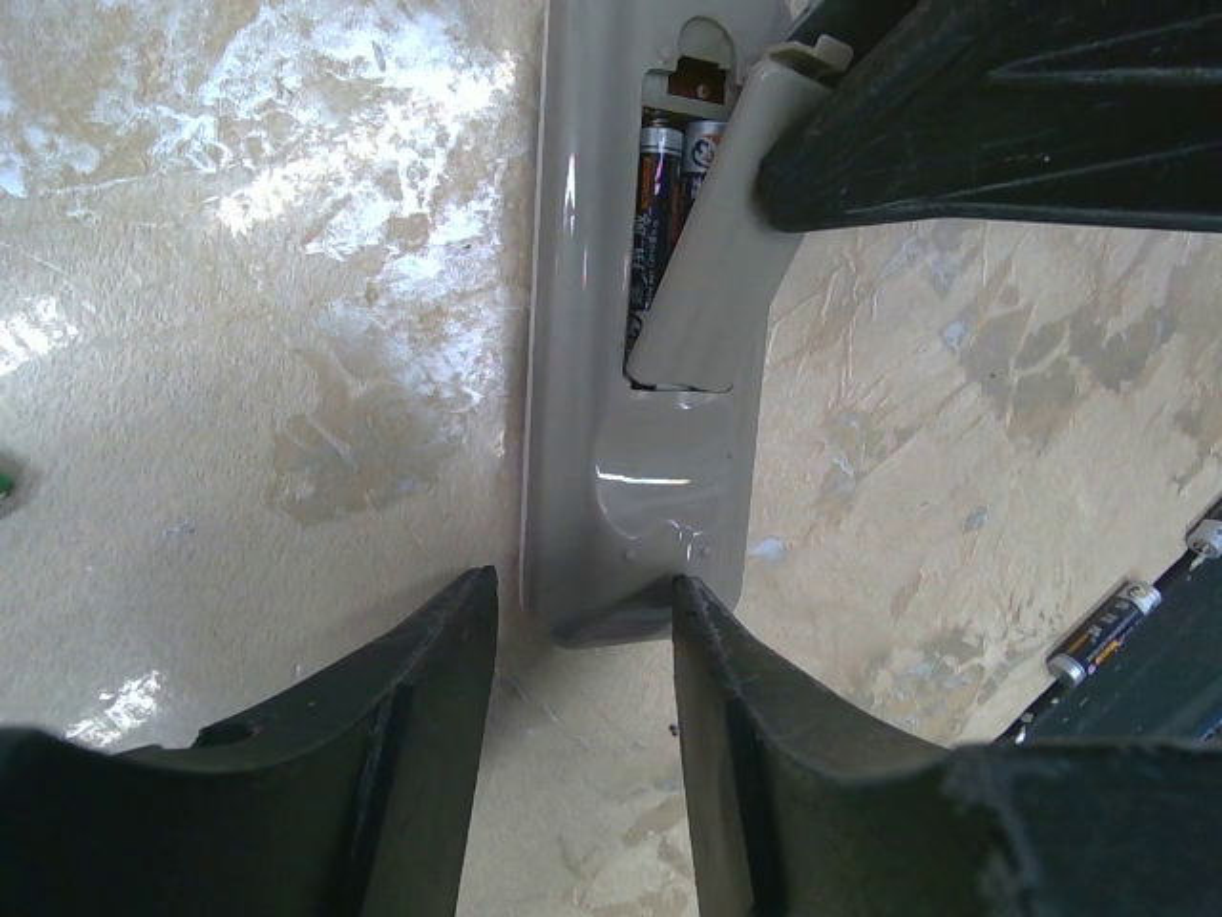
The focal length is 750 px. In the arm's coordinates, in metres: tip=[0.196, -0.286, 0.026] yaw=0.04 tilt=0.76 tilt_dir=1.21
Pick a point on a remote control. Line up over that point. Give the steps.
Remote control: pixel (631, 421)
Where the gripper would land: (582, 587)
Error right in the image ≈ 0.008 m
Error up in the image ≈ 0.034 m
Image right, in the arm's axes = (cos(yaw), sin(yaw)) = (cos(0.04), sin(0.04)) = (0.999, 0.040)
Image up, in the arm's axes = (-sin(yaw), cos(yaw)) = (-0.040, 0.999)
Move = error right · image right + error up · image up = 0.008 · (0.999, 0.040) + 0.034 · (-0.040, 0.999) = (0.007, 0.034) m
Target = tip + move = (0.196, -0.286) + (0.007, 0.034) = (0.203, -0.252) m
Distance to move = √(0.007² + 0.034²) = 0.035 m
Lined up before the move (within 0.02 m)? 0.035 ≥ 0.02, so no
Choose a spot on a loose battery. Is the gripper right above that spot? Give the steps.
Loose battery: pixel (1104, 635)
Where the gripper would land: (582, 587)
Error right in the image ≈ 0.179 m
Error up in the image ≈ -0.040 m
Image right, in the arm's axes = (cos(yaw), sin(yaw)) = (cos(0.04), sin(0.04)) = (0.999, 0.040)
Image up, in the arm's axes = (-sin(yaw), cos(yaw)) = (-0.040, 0.999)
Move = error right · image right + error up · image up = 0.179 · (0.999, 0.040) + (-0.040) · (-0.040, 0.999) = (0.180, -0.033) m
Target = tip + move = (0.196, -0.286) + (0.180, -0.033) = (0.376, -0.319) m
Distance to move = √(0.180² + (-0.033)²) = 0.183 m
Lined up (within 0.02 m)? 0.183 ≥ 0.02, so no
